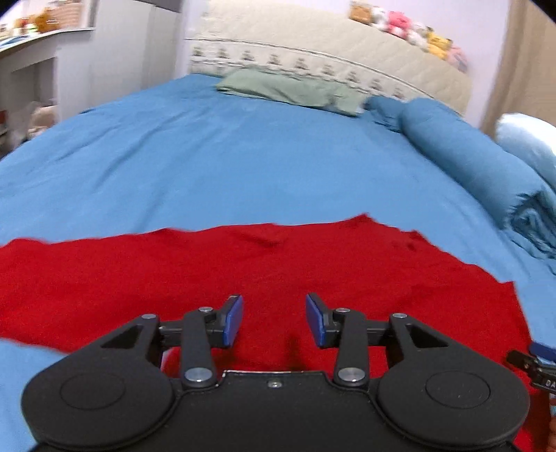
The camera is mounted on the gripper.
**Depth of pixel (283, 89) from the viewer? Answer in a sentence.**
The estimated depth of pixel (283, 89) from the camera is 101 centimeters.

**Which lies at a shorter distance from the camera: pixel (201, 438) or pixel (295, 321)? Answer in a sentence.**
Comparing how far pixel (201, 438) and pixel (295, 321) are from the camera, the nearer is pixel (201, 438).

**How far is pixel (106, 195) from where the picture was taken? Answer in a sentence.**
From the viewpoint of this photo, pixel (106, 195) is 29 centimeters away.

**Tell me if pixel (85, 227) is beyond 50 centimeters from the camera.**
No.

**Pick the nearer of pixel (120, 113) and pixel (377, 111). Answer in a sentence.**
Looking at pixel (120, 113) and pixel (377, 111), what sits nearer the lens is pixel (120, 113).

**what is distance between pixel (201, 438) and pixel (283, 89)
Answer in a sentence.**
The vector from pixel (201, 438) to pixel (283, 89) has a length of 121 centimeters.

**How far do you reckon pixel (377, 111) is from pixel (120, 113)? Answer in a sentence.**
From pixel (377, 111) to pixel (120, 113) it is 124 centimeters.

